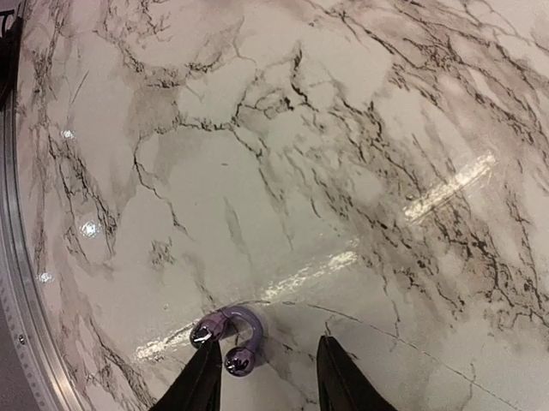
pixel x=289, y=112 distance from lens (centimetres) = 12
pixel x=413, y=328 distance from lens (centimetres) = 9
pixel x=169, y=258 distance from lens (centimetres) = 13
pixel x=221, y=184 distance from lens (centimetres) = 12
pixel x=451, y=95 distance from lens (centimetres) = 9
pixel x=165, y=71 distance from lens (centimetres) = 14
